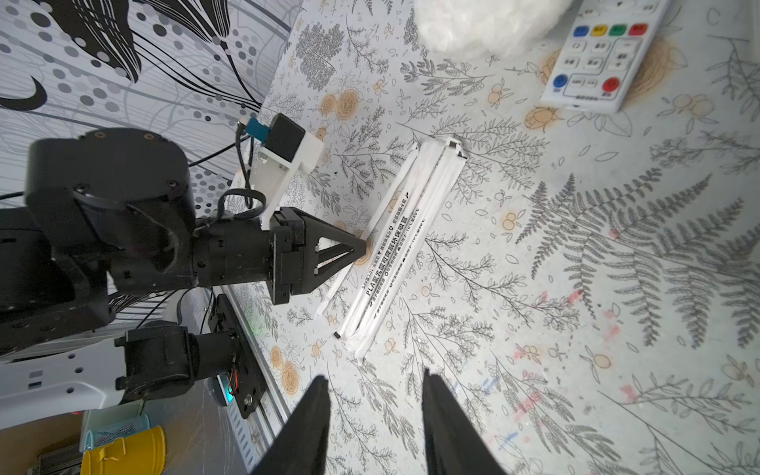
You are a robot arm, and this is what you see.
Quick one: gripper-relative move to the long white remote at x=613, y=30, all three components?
right by 15.6 centimetres, up by 12.4 centimetres and forward by 15.4 centimetres
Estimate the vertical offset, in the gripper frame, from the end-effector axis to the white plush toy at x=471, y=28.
up by 12.8 centimetres
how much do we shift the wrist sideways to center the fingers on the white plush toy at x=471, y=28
right by 6.7 centimetres
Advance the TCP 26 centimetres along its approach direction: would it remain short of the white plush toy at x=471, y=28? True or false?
false
